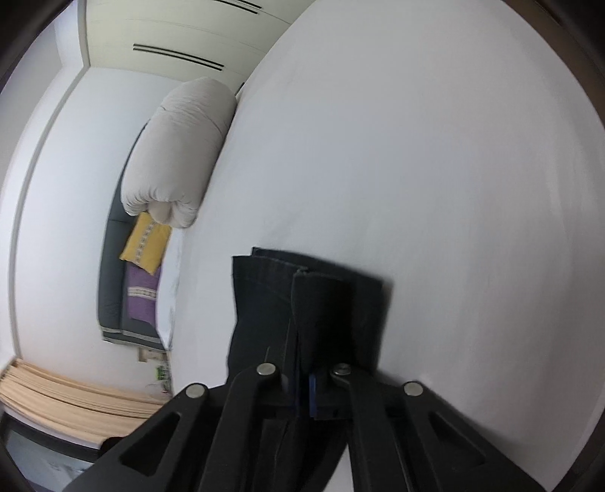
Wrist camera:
What depth would a depth sensor at the camera report for the spot at pixel 209,136? Answer in centimeters. Return JSON.
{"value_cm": 71.1}

Where along the depth axis is the spot at pixel 191,113, counting from the camera? Answer in centimeters. Return JSON.
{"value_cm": 66.6}

Please report the distance between the lens and the spot at pixel 130,139. Answer in centimeters. Return JSON.
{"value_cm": 145.0}

Find the real distance, not the image one, between the spot at pixel 108,256 and the spot at pixel 191,113. Answer in centimeters. Return JSON.
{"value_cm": 147.6}

